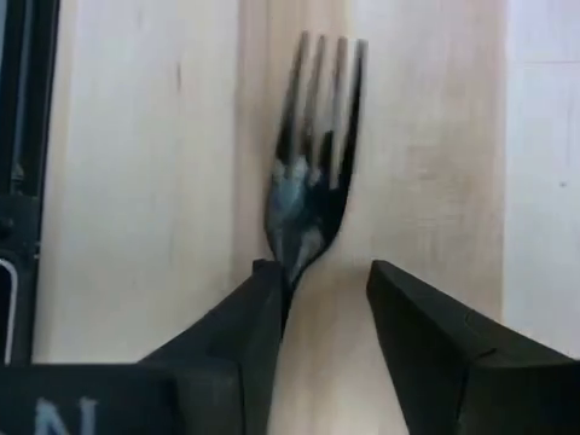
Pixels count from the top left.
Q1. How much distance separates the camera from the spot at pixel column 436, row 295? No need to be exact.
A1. 8 centimeters

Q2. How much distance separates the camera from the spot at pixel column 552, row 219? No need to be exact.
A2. 9 centimeters

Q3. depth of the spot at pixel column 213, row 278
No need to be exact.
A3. 10 centimeters

